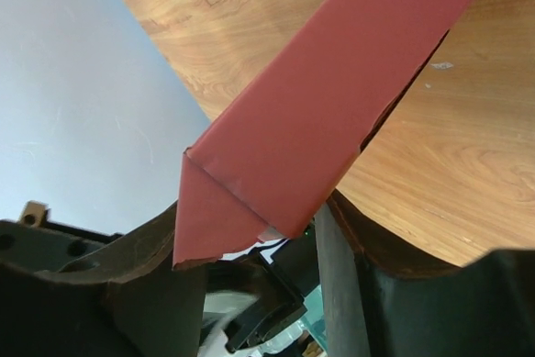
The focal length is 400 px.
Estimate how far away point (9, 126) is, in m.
0.576
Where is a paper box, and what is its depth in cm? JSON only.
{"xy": [339, 99], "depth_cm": 9.2}
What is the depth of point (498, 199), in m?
0.151
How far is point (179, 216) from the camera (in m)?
0.089
